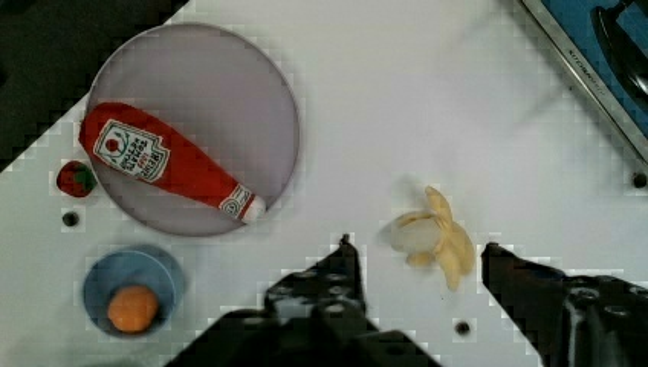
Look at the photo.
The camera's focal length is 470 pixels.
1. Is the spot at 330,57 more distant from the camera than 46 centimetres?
Yes
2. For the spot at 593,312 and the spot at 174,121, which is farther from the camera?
The spot at 174,121
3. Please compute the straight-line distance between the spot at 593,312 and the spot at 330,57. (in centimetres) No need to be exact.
~51 centimetres
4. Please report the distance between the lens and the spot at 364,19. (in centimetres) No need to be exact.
~59 centimetres
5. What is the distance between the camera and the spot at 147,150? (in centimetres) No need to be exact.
~51 centimetres
